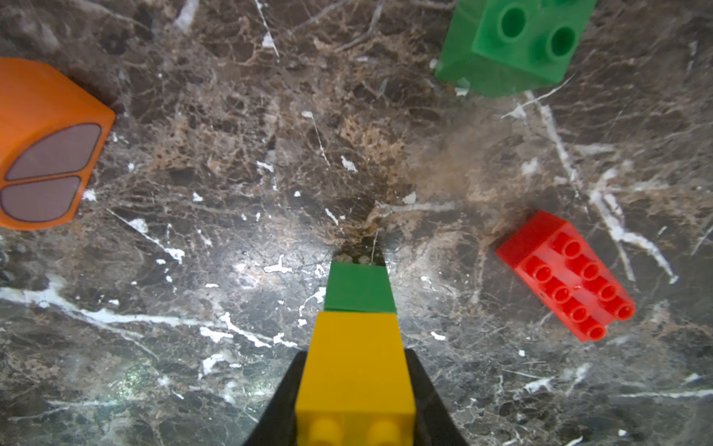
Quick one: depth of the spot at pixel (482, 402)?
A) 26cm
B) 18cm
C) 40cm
B
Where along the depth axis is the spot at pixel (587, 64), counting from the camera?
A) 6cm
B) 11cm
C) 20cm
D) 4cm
B
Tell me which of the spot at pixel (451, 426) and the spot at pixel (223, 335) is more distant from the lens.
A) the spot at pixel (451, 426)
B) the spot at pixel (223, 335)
B
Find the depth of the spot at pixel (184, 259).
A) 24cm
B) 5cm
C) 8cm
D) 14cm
D
